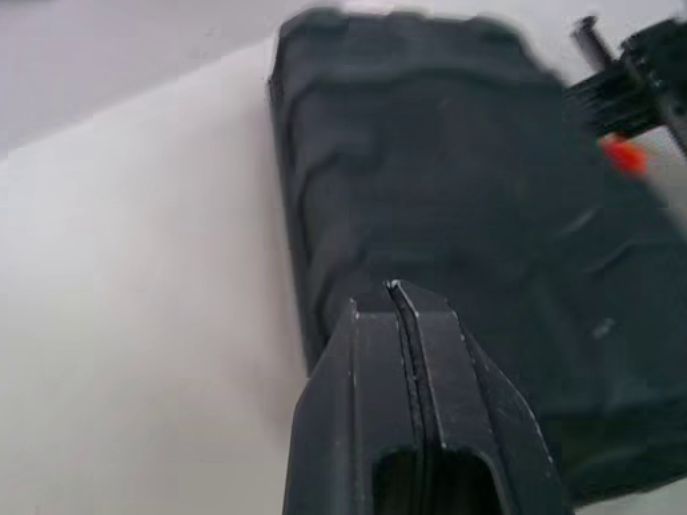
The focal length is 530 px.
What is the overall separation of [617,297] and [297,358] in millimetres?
108

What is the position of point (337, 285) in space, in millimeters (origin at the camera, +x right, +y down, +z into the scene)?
(-2, 9, 162)

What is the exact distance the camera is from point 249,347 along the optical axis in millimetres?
184

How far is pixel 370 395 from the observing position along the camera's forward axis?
0.206ft

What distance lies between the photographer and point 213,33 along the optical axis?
1.101 ft

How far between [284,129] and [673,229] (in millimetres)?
157

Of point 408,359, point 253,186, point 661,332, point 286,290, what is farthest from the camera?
point 253,186

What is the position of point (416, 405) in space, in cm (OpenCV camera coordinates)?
(0.9, 1.8, 6.3)

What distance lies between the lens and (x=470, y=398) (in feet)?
0.209

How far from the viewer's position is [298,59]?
0.788ft

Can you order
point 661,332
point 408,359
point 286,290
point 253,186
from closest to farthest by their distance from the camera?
point 408,359 < point 661,332 < point 286,290 < point 253,186

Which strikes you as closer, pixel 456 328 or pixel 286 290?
pixel 456 328

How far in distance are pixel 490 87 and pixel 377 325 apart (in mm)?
203

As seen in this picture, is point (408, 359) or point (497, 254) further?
point (497, 254)

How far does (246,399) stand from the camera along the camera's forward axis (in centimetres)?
16.9

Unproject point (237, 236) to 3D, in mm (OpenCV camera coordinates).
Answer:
(-44, -9, 221)

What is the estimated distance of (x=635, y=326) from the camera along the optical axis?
159 mm

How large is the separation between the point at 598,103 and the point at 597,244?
0.129m

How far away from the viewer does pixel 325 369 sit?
0.070 metres

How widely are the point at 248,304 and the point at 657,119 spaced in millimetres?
227

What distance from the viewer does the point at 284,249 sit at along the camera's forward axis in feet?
0.727

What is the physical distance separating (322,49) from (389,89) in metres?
0.041

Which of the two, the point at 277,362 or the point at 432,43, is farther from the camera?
the point at 432,43
